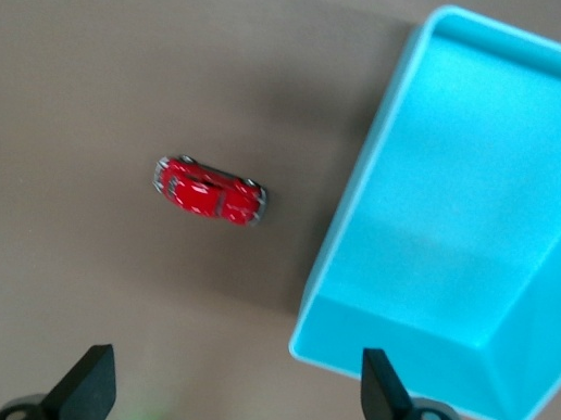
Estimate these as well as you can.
how far away is the blue box at (354,270) from the camera in this shot
No need to be exact.
approximately 0.48 meters
At what distance from the camera does the surface at (282,376) appear? No need to be exact.
approximately 0.55 meters
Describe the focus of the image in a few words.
Slightly soft and blurry
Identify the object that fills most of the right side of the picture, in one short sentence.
It is an empty, bright blue plastic bin.
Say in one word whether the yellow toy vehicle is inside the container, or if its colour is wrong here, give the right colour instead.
Red
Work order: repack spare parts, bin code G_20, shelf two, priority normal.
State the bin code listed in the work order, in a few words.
Bin code G_20
